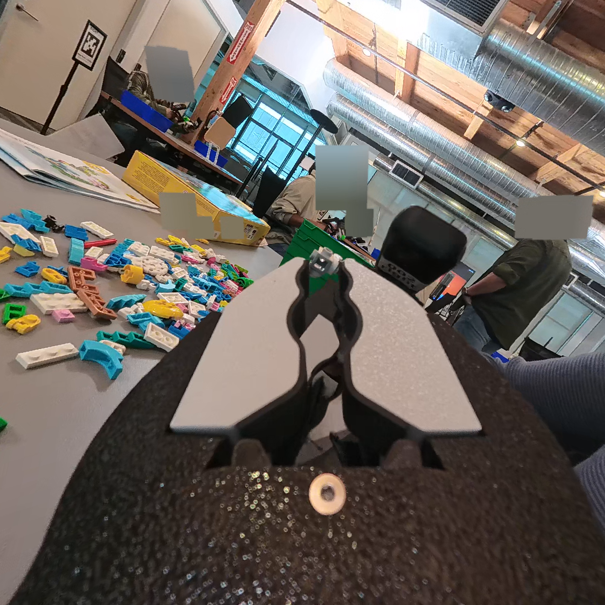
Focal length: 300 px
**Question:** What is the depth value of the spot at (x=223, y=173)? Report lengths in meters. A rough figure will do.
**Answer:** Looks like 2.69m.

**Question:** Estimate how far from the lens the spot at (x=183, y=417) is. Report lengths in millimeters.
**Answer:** Close to 69mm.

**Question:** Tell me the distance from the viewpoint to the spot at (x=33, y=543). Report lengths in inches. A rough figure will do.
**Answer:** 4in, roughly.

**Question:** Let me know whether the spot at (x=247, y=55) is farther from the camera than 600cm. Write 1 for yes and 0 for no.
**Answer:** 0

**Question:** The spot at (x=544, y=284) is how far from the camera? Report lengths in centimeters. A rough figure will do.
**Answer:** It's 150cm away.

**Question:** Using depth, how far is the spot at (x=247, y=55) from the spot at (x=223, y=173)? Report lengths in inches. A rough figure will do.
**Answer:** My estimate is 65in.

